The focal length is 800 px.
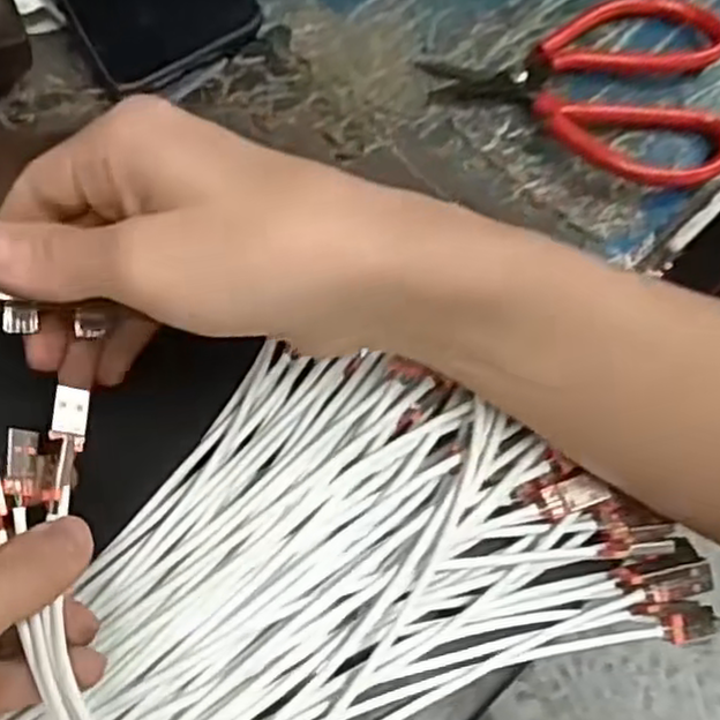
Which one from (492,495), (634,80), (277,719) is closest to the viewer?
(277,719)

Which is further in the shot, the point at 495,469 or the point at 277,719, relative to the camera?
the point at 495,469

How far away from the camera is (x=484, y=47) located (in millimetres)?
409

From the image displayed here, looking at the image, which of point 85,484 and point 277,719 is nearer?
point 277,719

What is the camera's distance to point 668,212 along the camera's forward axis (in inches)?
15.44

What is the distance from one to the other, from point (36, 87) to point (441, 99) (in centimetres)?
17.2

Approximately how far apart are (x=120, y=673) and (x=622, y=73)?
1.103 feet

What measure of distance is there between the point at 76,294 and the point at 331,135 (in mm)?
162

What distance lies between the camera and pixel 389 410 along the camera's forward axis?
298 mm

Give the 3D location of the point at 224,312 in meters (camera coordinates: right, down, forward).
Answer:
(-0.041, -0.013, 0.240)

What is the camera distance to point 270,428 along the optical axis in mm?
289

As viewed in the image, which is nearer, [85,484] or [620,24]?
[85,484]

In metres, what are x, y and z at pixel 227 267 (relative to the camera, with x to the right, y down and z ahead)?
(-0.039, -0.025, 0.235)

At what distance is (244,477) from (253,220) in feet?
0.298

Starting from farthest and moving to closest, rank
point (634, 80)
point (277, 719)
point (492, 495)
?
point (634, 80) → point (492, 495) → point (277, 719)

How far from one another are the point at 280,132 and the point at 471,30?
0.102 meters

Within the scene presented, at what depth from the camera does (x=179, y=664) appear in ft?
0.802

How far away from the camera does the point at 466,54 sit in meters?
0.406

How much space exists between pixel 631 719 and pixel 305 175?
78.9 centimetres

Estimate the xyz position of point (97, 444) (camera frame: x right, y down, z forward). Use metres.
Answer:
(-0.108, 0.034, 0.316)

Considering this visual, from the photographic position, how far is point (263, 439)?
0.287m

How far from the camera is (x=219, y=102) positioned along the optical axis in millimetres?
368

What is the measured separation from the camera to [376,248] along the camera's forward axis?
23.6 centimetres
